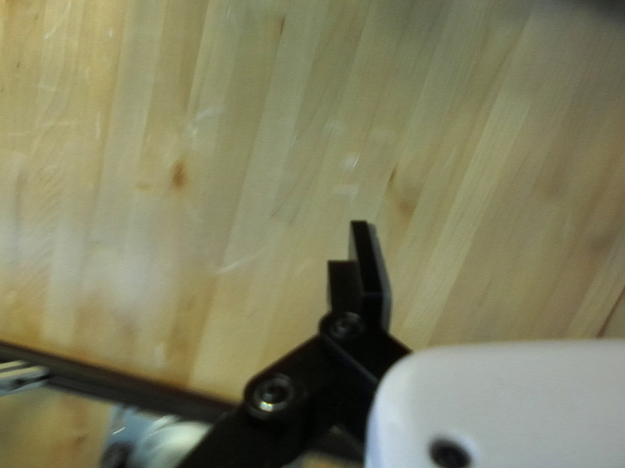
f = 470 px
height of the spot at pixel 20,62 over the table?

About 0.0 centimeters.

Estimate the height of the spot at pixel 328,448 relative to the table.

About 1.9 centimeters.

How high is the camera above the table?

About 37.8 centimeters.

